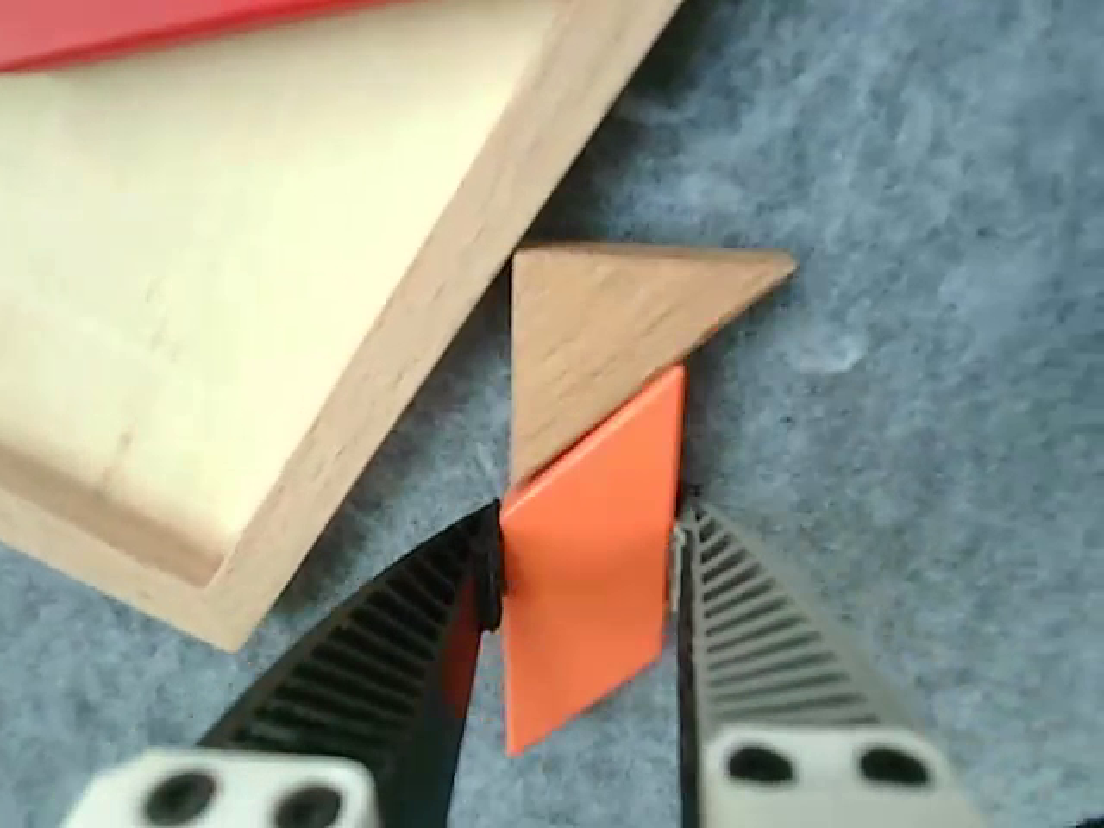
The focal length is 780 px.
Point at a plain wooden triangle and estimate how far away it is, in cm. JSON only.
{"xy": [604, 338], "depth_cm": 10.1}
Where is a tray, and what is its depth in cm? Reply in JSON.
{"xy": [466, 259], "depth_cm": 9.8}
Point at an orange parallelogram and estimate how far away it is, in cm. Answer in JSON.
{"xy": [589, 606], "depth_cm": 12.2}
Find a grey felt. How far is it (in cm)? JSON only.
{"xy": [930, 259], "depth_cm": 10.5}
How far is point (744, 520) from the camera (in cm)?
12.4
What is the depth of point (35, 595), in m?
0.133
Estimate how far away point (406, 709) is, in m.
0.088
